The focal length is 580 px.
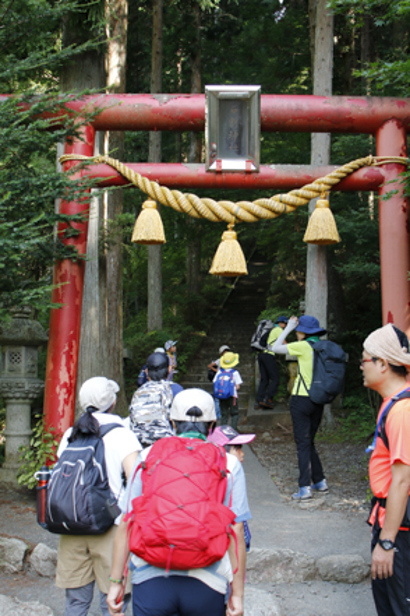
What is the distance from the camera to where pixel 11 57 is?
217 inches

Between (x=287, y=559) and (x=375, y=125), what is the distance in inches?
178

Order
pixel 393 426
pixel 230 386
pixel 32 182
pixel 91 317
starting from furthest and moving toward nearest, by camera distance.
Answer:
1. pixel 230 386
2. pixel 91 317
3. pixel 32 182
4. pixel 393 426

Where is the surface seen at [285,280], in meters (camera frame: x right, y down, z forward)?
(2.42, -0.83, 17.64)

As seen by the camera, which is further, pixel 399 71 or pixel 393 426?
pixel 399 71

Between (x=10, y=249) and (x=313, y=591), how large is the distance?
3538mm

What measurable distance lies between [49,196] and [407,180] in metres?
3.51

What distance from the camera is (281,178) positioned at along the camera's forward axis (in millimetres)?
6668

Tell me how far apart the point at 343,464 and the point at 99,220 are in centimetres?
493

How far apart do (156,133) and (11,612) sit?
43.1 ft

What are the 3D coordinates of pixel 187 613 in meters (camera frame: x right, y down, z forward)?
(-0.07, 1.14, 2.11)

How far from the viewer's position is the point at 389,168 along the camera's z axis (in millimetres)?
6370

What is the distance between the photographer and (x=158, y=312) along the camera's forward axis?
16.0 m

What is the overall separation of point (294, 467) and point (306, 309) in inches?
139

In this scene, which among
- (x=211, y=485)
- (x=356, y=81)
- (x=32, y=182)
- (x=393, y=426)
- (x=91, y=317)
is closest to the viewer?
(x=211, y=485)

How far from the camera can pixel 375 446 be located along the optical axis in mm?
2825

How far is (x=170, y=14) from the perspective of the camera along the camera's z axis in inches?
692

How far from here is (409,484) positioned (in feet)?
8.49

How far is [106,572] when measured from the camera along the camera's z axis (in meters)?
3.01

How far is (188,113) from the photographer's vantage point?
6.41m

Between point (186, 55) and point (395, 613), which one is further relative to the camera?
point (186, 55)

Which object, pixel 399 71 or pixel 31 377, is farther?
pixel 31 377

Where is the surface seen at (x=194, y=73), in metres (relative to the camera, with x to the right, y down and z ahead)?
(-0.29, -6.91, 17.89)
